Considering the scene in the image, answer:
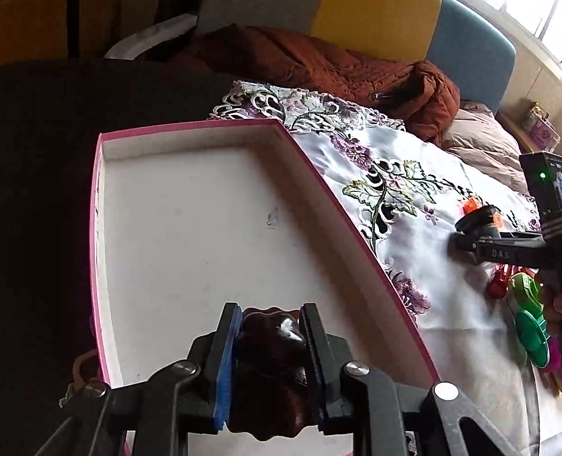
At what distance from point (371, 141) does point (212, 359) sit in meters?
0.387

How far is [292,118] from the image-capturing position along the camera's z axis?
37.3 cm

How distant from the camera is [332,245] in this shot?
0.246m

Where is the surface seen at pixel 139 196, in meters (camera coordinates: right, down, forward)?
(-0.120, -0.027, 0.232)

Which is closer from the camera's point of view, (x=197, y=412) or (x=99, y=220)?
(x=197, y=412)

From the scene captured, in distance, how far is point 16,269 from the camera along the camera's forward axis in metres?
0.160

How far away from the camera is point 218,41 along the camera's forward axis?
2.280 ft

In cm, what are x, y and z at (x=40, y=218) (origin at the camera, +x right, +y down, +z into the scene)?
(-20.6, -0.9, 19.4)

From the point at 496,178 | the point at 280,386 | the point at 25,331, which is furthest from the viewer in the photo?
the point at 496,178

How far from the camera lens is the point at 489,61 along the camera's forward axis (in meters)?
0.743

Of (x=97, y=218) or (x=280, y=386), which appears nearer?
(x=280, y=386)

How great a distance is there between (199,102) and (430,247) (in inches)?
13.07

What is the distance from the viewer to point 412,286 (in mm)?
246

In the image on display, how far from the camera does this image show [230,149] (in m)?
0.300

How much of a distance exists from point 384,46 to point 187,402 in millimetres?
1011

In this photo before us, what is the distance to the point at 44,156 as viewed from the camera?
238mm

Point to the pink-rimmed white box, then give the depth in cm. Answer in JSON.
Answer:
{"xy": [179, 233], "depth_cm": 21.9}

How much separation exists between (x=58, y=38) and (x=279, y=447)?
1236 millimetres
